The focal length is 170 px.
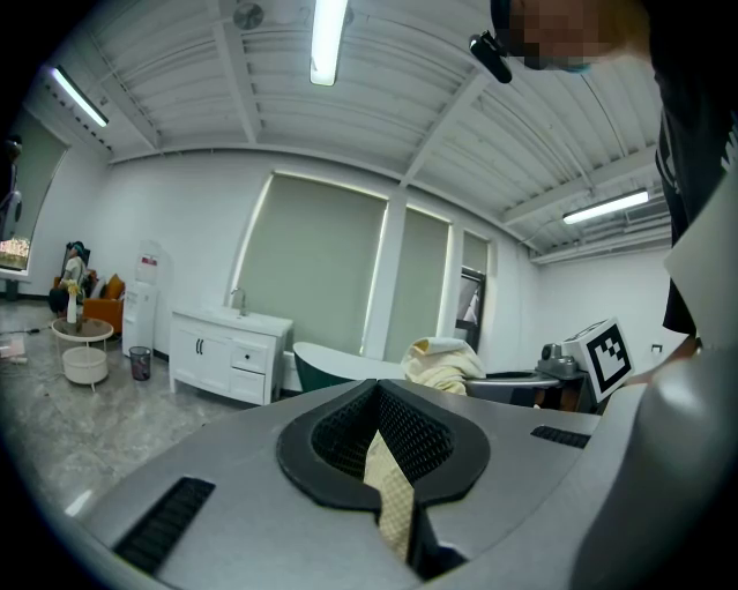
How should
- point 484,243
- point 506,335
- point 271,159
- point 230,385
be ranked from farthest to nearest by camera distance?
point 484,243, point 506,335, point 271,159, point 230,385

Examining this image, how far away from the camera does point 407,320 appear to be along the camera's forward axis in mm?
2104

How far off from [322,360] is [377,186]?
204.8 cm

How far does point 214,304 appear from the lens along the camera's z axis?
1473mm

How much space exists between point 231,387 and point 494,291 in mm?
3368

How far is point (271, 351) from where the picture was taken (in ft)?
3.883

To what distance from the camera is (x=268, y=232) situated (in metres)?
1.741

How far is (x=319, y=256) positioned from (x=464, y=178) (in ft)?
6.691

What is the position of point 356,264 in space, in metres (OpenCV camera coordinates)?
(-0.146, -0.345, 1.977)

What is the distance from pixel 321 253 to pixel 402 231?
3.305 feet

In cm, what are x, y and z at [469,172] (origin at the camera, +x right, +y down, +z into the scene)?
(120.5, -148.3, 167.0)

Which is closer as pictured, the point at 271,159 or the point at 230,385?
the point at 230,385

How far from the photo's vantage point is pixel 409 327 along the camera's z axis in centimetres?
210.9

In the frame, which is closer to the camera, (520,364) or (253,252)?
(253,252)

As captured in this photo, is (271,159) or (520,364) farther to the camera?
(520,364)

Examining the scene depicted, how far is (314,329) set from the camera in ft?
6.016

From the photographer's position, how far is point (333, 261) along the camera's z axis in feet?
6.273

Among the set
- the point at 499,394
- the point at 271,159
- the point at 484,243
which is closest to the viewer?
the point at 499,394

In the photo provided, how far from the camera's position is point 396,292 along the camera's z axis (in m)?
2.075

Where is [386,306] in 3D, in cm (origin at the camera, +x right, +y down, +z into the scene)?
(19.6, 13.1, 195.3)

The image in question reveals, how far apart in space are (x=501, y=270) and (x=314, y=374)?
116.08 inches

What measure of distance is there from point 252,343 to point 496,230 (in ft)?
11.589

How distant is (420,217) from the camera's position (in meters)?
2.210
